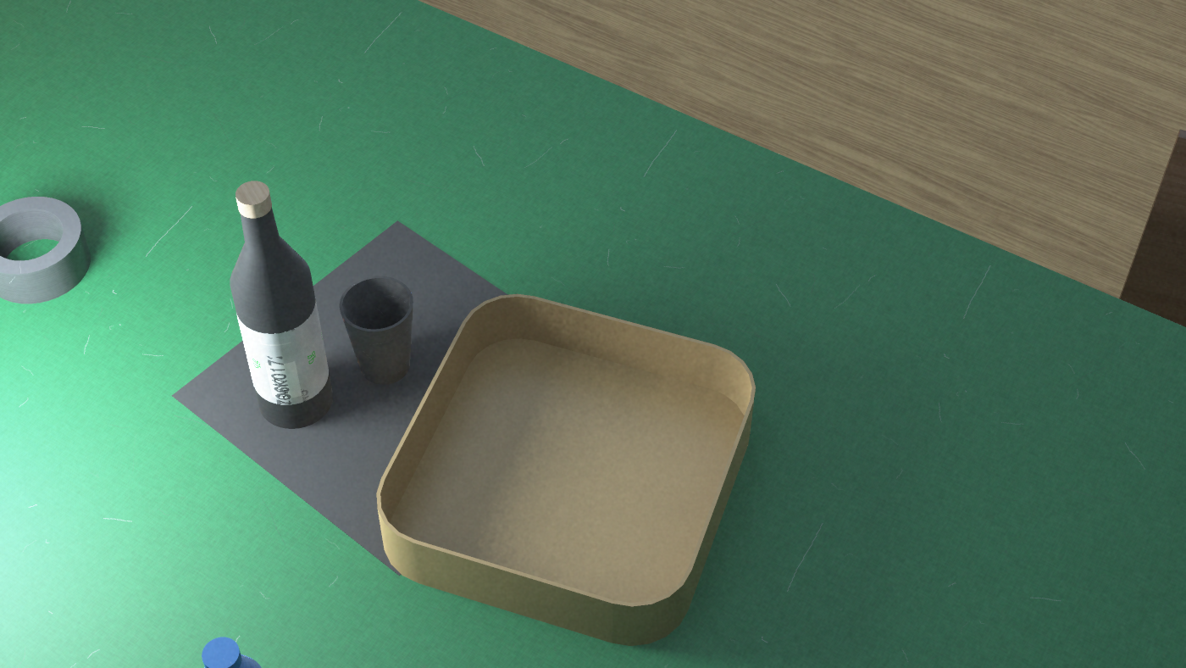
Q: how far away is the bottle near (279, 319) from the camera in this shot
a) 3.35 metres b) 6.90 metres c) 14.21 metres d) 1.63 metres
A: d
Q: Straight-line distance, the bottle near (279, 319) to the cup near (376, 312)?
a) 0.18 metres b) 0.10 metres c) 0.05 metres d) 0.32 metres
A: a
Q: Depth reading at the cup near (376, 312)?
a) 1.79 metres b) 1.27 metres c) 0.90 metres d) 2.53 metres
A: a
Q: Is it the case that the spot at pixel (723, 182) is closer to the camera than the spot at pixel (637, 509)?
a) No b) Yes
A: a
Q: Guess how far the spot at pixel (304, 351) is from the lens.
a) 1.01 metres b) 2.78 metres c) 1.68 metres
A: c
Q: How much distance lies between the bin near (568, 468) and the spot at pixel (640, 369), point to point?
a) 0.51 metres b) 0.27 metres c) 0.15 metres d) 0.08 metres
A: c
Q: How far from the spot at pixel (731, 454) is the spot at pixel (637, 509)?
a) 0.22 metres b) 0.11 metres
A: b
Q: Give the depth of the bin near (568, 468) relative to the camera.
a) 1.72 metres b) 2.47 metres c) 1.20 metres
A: a
